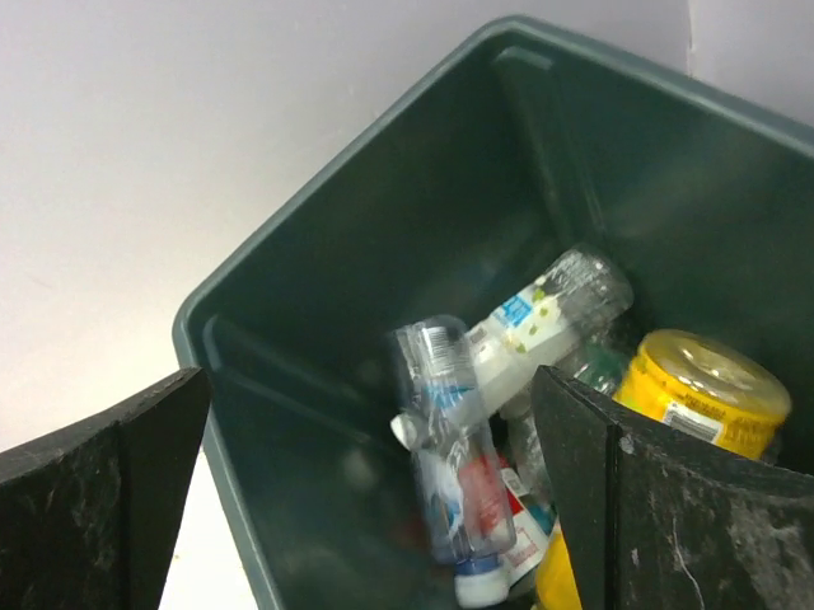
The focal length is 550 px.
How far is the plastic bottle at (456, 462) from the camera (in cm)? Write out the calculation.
Physical size ≈ 5.5 cm
Endpoints: (415, 472), (495, 453)
Size in pixels = √((495 - 415)² + (472 - 453)²) = 82 px
Distance = focal length × physical size / size in pixels = 550 × 5.5 / 82 = 36.9 cm
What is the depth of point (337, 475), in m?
0.335
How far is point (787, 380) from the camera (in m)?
0.304
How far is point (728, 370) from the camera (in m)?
0.277
